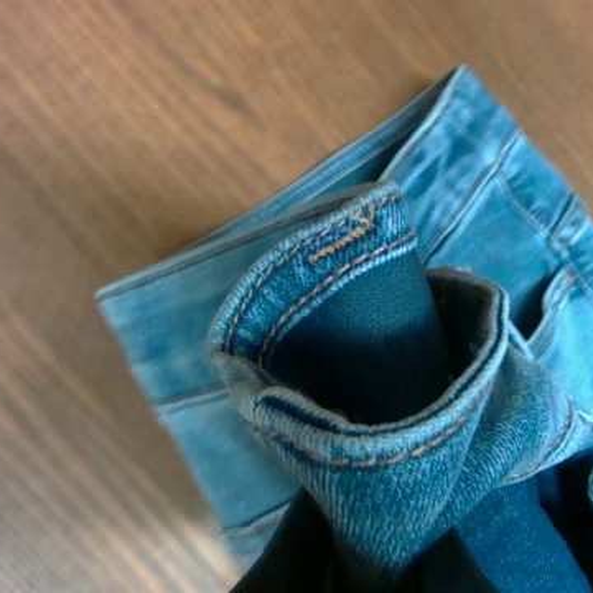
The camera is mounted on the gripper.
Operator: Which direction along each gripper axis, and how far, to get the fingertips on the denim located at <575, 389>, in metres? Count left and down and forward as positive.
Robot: -0.100, 0.082, 0.143
